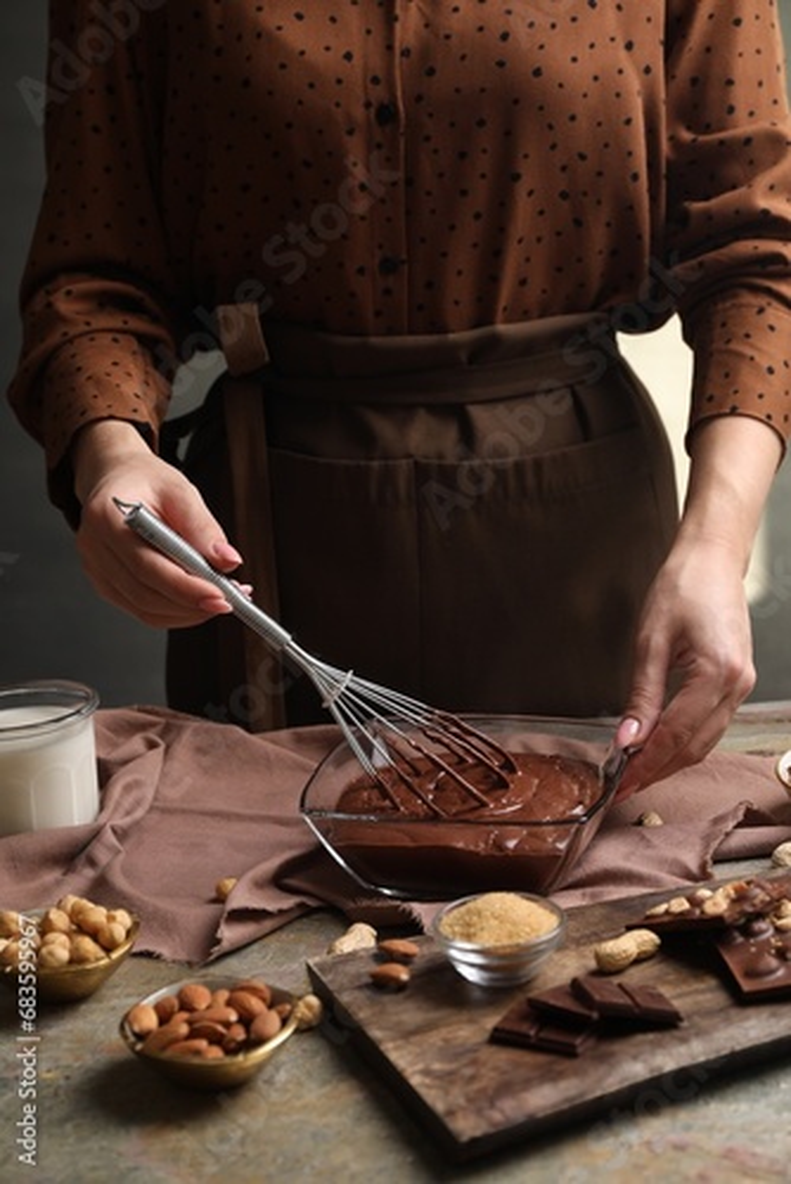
point (647, 834)-the bowl of almond @ (214, 1028) closer to camera	bowl of almond @ (214, 1028)
closer: the metal whisk or the broken chocolate piece @ (626, 1002)	broken chocolate piece
the small glass bowl @ (500, 955) camera depth (meters)	1.07
